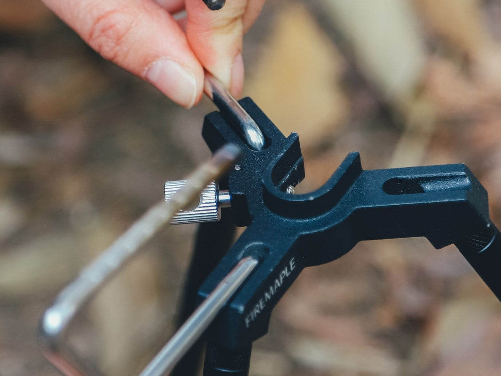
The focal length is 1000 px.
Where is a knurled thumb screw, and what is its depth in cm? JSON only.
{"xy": [203, 205], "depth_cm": 21.4}
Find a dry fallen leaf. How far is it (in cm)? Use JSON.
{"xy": [371, 5], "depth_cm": 43.8}
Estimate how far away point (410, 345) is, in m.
0.34
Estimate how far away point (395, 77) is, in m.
0.42
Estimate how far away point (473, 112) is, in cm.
39.5
